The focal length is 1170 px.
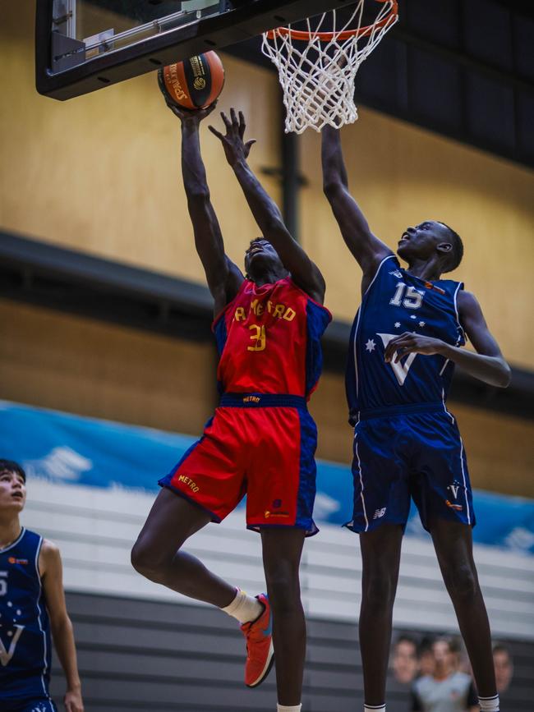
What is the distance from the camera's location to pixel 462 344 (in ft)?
20.3

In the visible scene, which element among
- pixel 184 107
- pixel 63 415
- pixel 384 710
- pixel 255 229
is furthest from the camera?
pixel 255 229

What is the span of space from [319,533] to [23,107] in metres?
5.57

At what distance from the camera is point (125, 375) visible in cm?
1258

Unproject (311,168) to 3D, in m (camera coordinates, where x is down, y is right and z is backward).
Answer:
(-2.28, 0.54, -14.25)

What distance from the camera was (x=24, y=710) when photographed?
6.89 m

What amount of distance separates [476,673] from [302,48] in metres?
5.20

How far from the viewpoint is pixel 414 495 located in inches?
232

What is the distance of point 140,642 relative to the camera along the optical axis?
11.8 meters

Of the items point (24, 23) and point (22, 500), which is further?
point (24, 23)

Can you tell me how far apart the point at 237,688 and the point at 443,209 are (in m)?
6.89

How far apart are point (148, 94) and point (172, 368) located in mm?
3069

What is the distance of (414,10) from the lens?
1516 cm

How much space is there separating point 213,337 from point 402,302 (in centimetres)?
723

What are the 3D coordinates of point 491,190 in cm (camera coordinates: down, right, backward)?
(-228, 310, -1617)

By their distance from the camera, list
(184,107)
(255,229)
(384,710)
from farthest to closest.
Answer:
(255,229) > (184,107) > (384,710)

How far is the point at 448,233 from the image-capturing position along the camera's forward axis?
6.46 m

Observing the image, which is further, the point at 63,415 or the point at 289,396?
the point at 63,415

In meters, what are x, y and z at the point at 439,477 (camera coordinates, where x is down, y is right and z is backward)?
(0.60, 0.85, -5.74)

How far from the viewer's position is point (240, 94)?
13734 millimetres

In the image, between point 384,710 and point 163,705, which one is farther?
point 163,705

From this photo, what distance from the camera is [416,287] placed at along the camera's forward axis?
6.16 metres

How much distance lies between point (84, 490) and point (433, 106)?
24.3 feet
